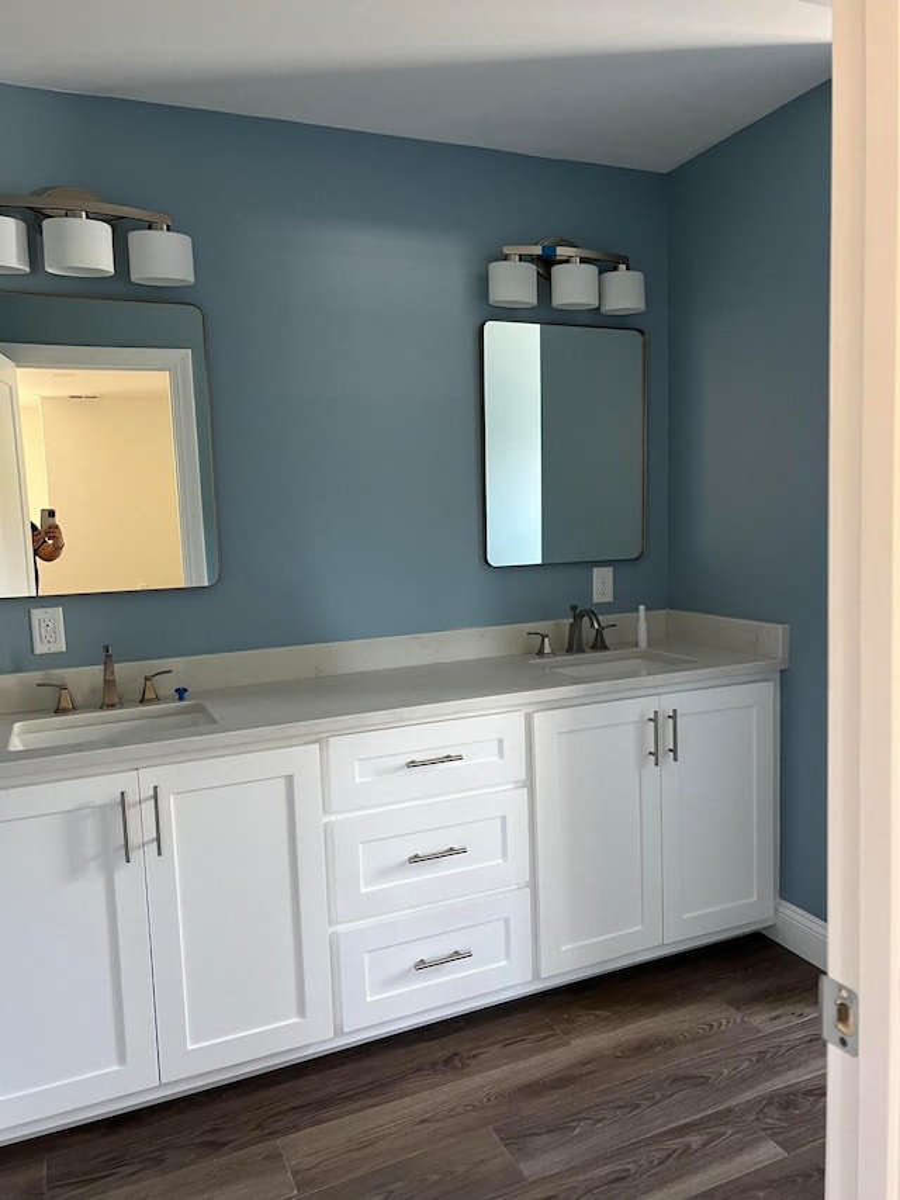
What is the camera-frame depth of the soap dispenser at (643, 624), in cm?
299.2
